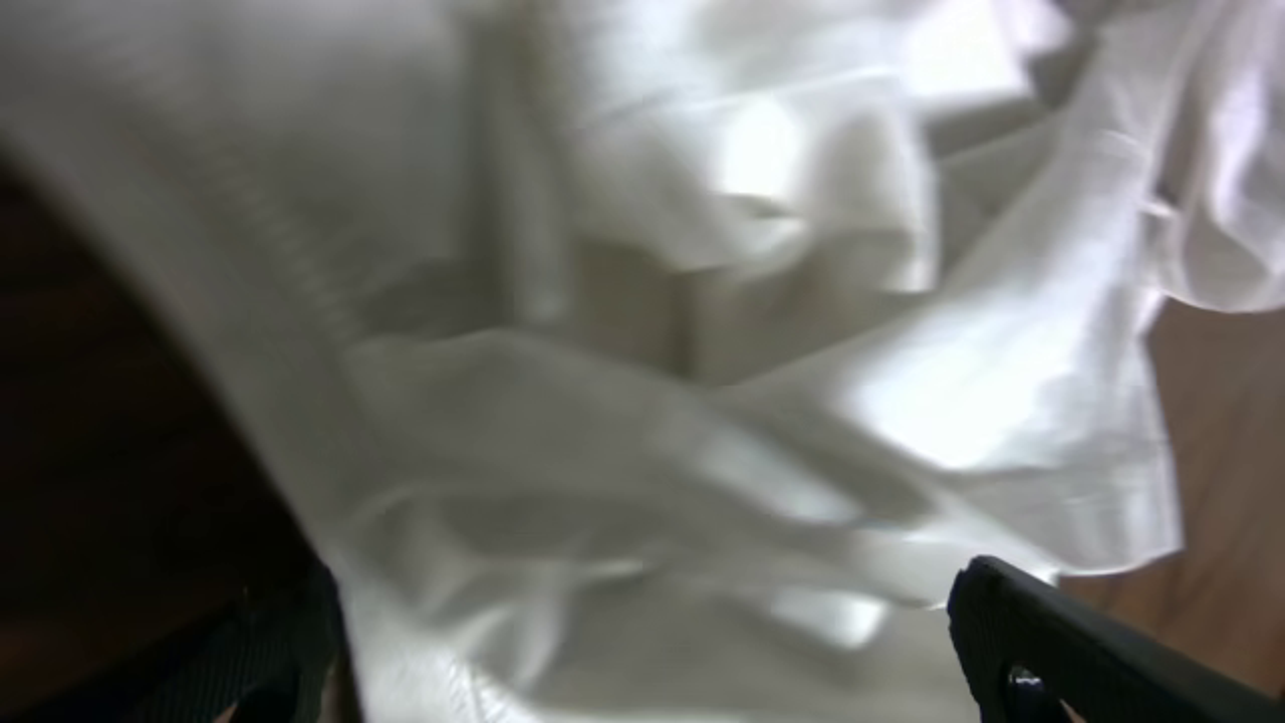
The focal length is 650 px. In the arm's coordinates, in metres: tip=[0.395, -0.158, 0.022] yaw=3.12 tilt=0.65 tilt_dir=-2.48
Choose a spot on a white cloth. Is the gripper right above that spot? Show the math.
White cloth: pixel (657, 288)
Spot straight below the gripper: (559, 533)
Error right in the image ≈ 0.021 m
Error up in the image ≈ 0.046 m
Image right, in the arm's axes = (cos(yaw), sin(yaw)) = (cos(3.12), sin(3.12)) = (-1.000, 0.022)
Image up, in the arm's axes = (-sin(yaw), cos(yaw)) = (-0.022, -1.000)
Move = error right × image right + error up × image up = 0.021 × (-1.000, 0.022) + 0.046 × (-0.022, -1.000) = (-0.022, -0.046) m
Goal = tip + move = (0.395, -0.158) + (-0.022, -0.046) = (0.373, -0.204) m
Length of the move = √((-0.022)² + (-0.046)²) = 0.051 m
Lined up (within 0.02 m)? 0.051 ≥ 0.02, so no
